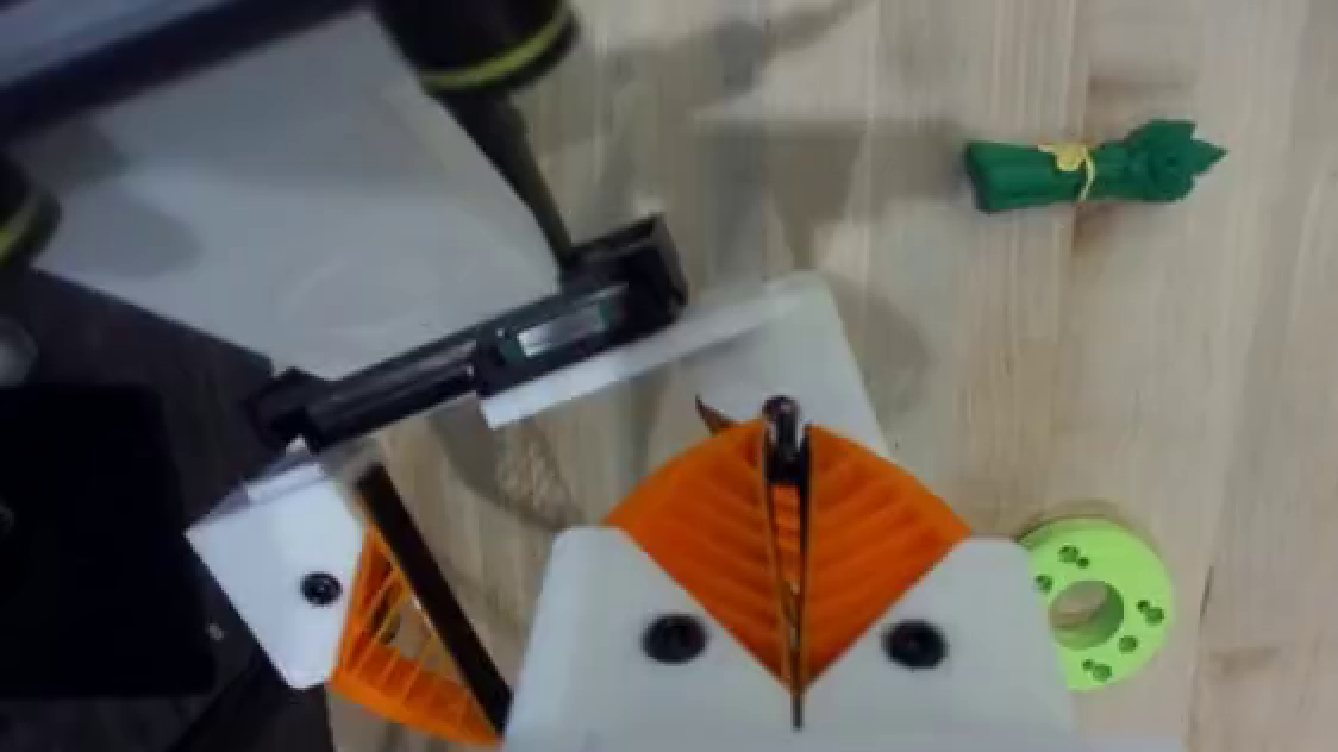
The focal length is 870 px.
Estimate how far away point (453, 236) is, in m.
0.154
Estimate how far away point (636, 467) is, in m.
0.411
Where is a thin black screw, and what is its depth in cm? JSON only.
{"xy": [782, 434], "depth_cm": 18.6}
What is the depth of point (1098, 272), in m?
0.396
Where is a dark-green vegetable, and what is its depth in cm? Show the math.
Location: (1103, 163)
Edges: (972, 183), (1225, 153)
Size in the image = √((1225 - 972)² + (183 - 153)²) = 255 px
Actual size ≈ 10.2 cm
Distance = focal length × actual size / size in the image = 870 × 10.2 / 255 = 34.8 cm
